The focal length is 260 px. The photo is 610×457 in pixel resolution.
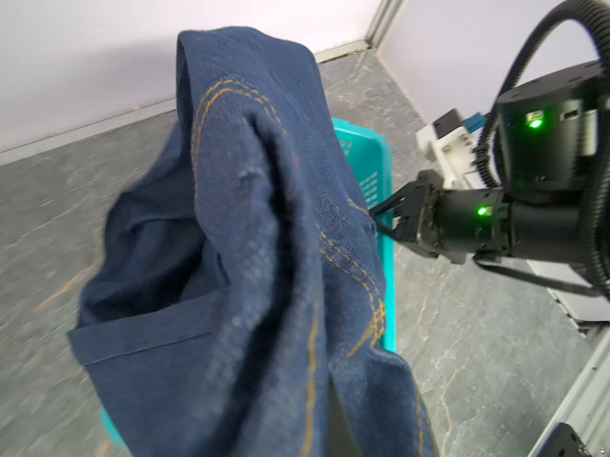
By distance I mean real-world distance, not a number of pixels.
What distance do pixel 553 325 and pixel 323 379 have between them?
61.4cm

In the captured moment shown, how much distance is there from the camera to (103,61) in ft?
1.108

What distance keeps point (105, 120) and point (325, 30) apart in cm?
45.2

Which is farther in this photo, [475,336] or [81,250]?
[475,336]

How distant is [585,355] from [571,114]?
562mm

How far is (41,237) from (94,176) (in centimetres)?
9.9

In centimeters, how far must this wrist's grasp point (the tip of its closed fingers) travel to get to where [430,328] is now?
39.8

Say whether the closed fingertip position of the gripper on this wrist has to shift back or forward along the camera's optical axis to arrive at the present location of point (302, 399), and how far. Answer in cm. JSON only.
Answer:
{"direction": "back", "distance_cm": 2.9}

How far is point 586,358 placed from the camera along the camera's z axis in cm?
47.9

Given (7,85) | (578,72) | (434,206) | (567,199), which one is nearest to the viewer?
(578,72)

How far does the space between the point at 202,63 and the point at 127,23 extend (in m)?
0.350

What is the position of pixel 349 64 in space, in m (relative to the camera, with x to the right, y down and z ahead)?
(0.098, -0.344, 0.576)

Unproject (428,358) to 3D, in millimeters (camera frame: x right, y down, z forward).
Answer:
(188, 186, 405)

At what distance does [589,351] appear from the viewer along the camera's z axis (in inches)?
19.10

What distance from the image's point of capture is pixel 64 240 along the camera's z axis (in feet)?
1.070

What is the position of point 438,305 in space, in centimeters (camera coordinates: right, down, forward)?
(21.9, 11.9, 43.8)

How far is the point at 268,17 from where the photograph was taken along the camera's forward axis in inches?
17.25

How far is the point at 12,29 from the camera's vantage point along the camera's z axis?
263 mm

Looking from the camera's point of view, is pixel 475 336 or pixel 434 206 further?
pixel 475 336

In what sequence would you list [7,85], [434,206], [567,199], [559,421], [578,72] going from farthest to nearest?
1. [559,421]
2. [7,85]
3. [434,206]
4. [567,199]
5. [578,72]

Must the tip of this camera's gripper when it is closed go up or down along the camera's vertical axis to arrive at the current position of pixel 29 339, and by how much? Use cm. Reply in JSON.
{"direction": "down", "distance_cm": 7.2}

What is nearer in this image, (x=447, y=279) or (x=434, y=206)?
(x=434, y=206)

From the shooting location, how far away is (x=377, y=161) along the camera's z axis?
0.364m

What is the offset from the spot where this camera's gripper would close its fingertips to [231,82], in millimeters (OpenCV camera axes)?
(-23, -103, 3)

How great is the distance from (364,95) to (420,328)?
444 mm

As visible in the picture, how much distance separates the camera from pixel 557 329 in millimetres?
483

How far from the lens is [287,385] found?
6.6cm
